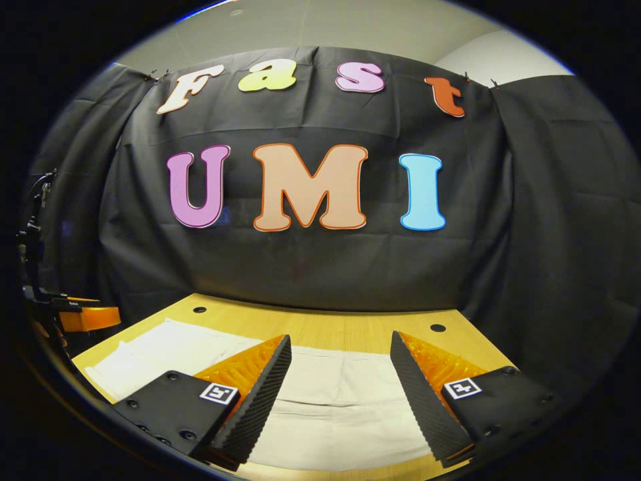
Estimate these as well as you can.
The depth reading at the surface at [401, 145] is 60.2 centimeters.
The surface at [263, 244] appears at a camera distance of 64.0 centimeters.
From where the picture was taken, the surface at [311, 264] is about 64.3 centimeters away.
